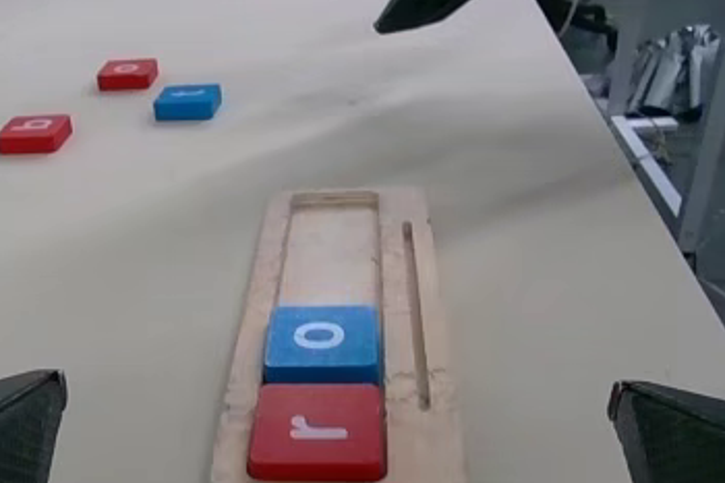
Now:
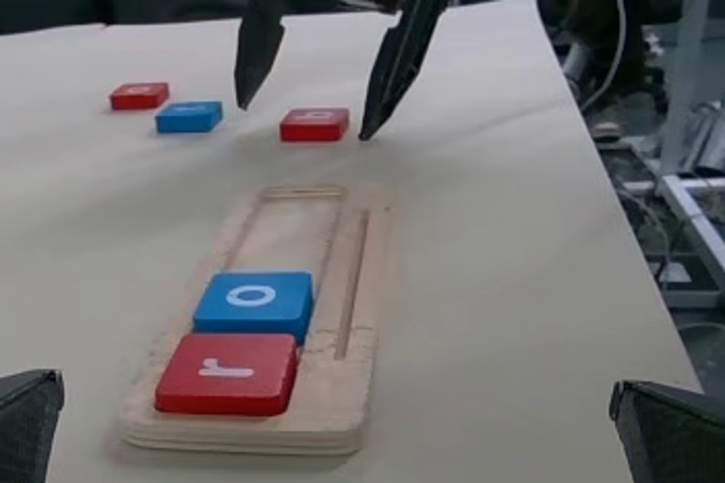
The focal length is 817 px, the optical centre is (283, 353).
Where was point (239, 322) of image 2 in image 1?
[315, 369]
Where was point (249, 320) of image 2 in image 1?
[325, 366]
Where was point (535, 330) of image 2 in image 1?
[602, 363]
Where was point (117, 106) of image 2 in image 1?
[105, 87]
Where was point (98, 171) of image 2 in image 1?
[103, 168]
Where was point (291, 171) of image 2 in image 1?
[307, 167]
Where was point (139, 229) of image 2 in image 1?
[166, 242]
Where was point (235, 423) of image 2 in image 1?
out of view
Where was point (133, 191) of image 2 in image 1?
[148, 195]
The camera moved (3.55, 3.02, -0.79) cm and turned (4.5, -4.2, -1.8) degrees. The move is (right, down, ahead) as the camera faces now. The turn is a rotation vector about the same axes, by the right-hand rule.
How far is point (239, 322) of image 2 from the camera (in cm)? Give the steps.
Same point in image 1: (315, 369)
Lens distortion: small
With the camera's turn undone = (315, 369) rotated by (-4.5, 4.2, 1.8) degrees = (374, 436)
Disparity in x = 374 - 239 = 135 px
Pixels from centre = 374 - 283 = 91 px
Depth = (focal length × move right - pixels from centre × move ahead) / disparity = (817 × 3.55 - 91 × (-0.79)) / 135 = (2900.35 - (-71.89)) / 135 = 2972.24 / 135 = 22.0 cm
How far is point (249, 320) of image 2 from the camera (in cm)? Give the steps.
Same point in image 1: (325, 366)
Lens distortion: small
With the camera's turn undone = (325, 366) rotated by (-4.5, 4.2, 1.8) degrees = (384, 433)
Disparity in x = 384 - 249 = 135 px
Pixels from centre = 384 - 283 = 101 px
Depth = (focal length × move right - pixels from centre × move ahead) / disparity = (817 × 3.55 - 101 × (-0.79)) / 135 = (2900.35 - (-79.79)) / 135 = 2980.14 / 135 = 22.1 cm
